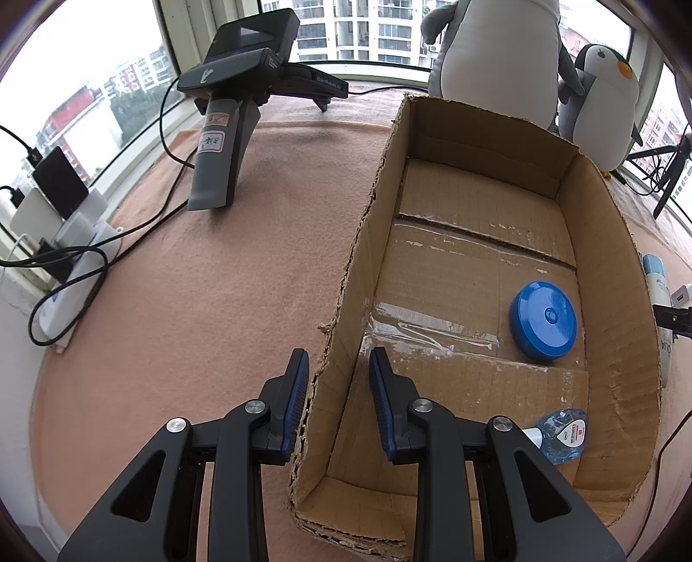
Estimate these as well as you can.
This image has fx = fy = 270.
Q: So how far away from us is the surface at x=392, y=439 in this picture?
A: around 69 millimetres
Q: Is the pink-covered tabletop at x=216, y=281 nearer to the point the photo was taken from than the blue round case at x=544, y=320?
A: nope
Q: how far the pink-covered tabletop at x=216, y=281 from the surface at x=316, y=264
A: around 68 millimetres
